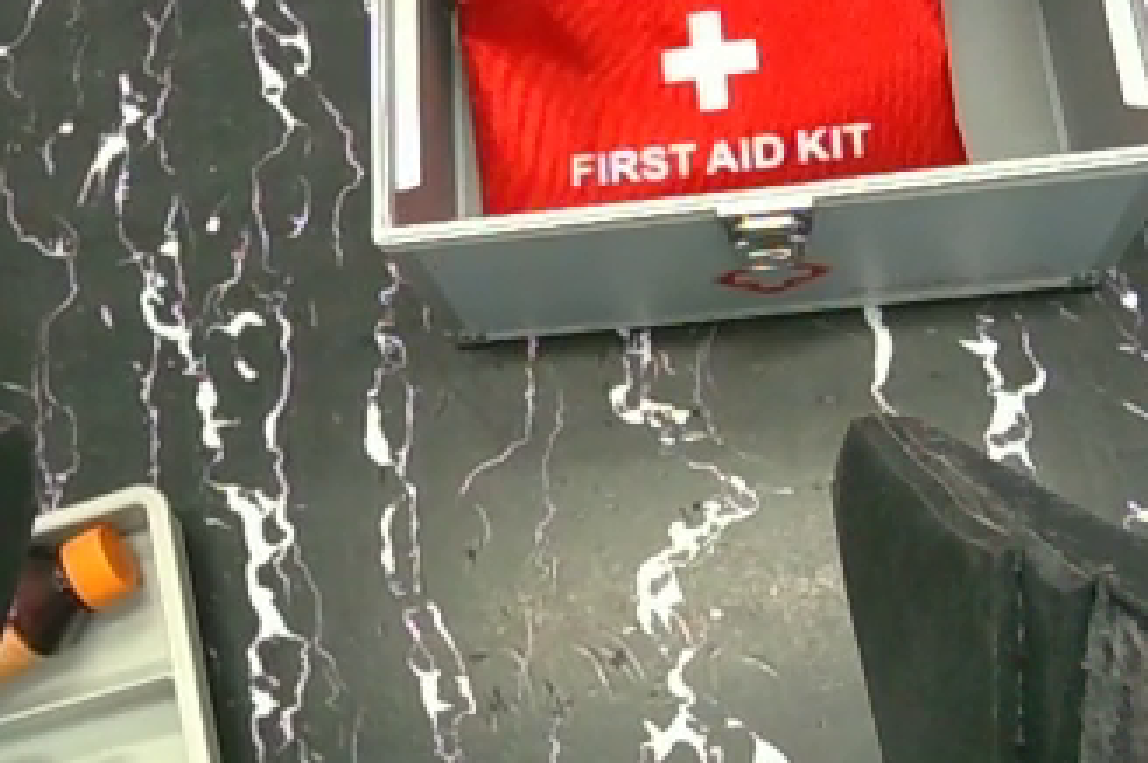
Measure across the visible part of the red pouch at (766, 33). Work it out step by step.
Actual span ~ 18.3 cm
Opposite edges: (463, 73), (941, 10)
Apparent span = sqrt((941 - 463)**2 + (73 - 10)**2) = 482 px
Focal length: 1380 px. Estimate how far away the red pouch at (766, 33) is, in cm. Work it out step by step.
Depth = focal length * actual span / apparent span = 1380 * 18.3 / 482 = 52.4 cm
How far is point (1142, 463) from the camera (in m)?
0.494
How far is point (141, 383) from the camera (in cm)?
57.5
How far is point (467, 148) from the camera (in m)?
0.569
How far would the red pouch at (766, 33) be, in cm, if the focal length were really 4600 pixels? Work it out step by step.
Depth = focal length * actual span / apparent span = 4600 * 18.3 / 482 = 174.6 cm
